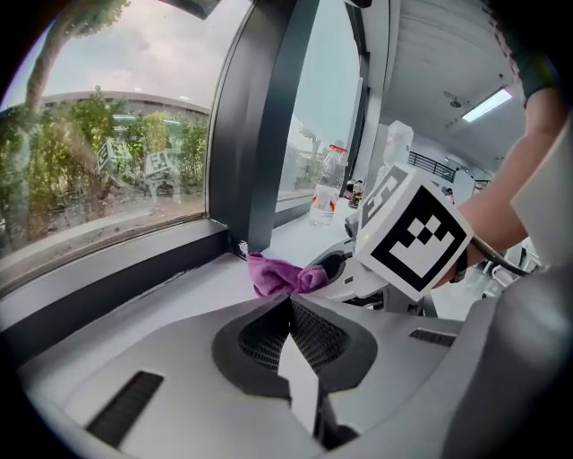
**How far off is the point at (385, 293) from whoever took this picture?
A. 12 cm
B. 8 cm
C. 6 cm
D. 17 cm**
B

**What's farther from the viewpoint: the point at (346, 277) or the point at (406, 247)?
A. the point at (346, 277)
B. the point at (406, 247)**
A

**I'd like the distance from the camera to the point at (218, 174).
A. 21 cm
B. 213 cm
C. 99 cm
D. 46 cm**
A

